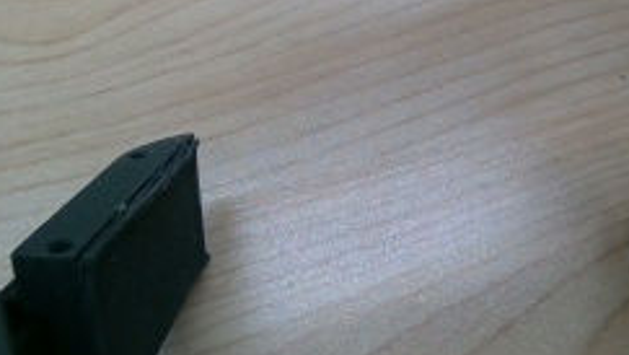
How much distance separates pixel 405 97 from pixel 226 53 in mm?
41

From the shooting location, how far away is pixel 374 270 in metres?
0.103

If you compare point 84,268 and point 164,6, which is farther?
point 164,6

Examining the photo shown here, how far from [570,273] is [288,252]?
0.170ft

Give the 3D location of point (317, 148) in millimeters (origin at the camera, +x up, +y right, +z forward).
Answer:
(6, 1, 114)

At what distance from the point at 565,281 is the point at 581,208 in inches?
0.59

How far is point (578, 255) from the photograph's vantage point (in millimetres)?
100

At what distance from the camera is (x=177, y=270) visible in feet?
0.278

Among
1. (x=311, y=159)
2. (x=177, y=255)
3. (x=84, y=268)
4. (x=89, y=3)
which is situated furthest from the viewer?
(x=89, y=3)

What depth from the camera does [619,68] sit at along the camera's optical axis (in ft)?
0.380

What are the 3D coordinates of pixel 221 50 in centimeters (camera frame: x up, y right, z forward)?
(2.8, -2.0, 12.6)

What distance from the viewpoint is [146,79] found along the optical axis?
0.408ft

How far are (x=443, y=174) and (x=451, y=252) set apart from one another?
1.6cm

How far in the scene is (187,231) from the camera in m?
0.088

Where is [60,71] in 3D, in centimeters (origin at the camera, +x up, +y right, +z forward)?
(2.3, -5.5, 12.7)

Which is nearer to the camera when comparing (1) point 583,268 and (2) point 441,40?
(1) point 583,268

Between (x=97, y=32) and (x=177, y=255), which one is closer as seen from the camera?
(x=177, y=255)

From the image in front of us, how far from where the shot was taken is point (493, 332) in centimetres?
9.6

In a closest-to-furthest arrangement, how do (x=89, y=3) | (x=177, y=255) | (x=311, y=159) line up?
(x=177, y=255) < (x=311, y=159) < (x=89, y=3)

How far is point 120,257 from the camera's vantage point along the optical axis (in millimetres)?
70

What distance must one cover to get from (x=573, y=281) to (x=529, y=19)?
60 millimetres

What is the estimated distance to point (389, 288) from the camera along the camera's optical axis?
102 millimetres

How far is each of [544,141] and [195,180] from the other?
6.9cm
